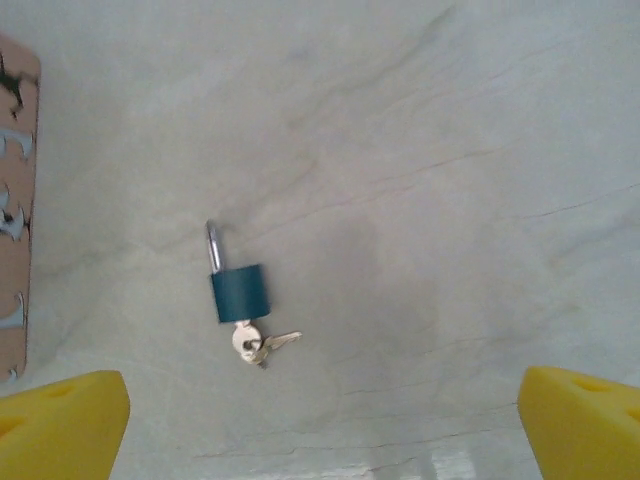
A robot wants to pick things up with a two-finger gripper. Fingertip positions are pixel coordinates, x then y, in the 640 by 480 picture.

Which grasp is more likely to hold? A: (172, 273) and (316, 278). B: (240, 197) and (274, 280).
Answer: A

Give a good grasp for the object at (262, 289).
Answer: [[196, 300], [288, 283]]

